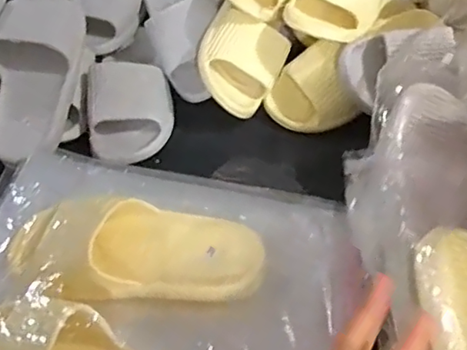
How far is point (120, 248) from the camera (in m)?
0.511
